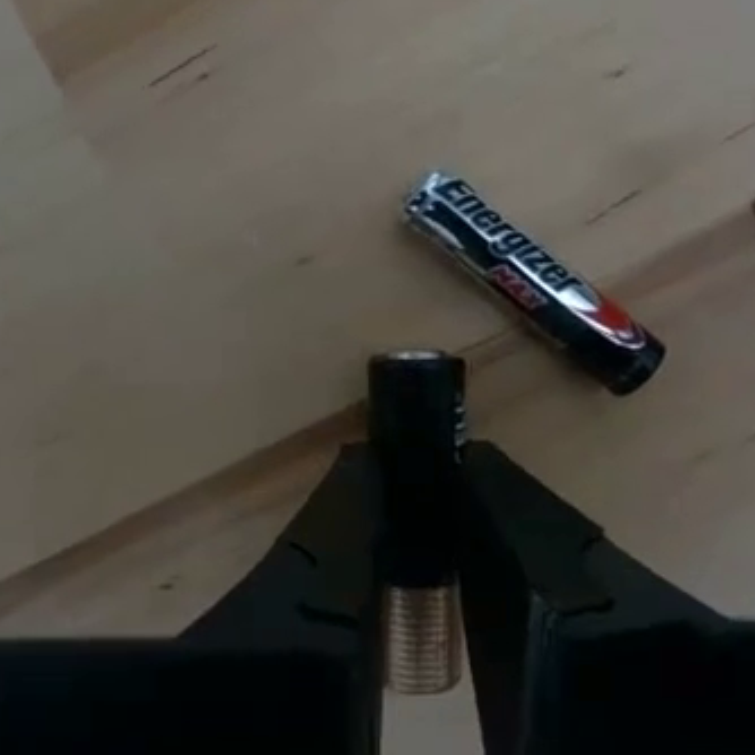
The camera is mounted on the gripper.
Fingertips to the small black-and-gold cylindrical battery seen at (417, 484), what's the distance (cm)? Leave out the unit.

0.8

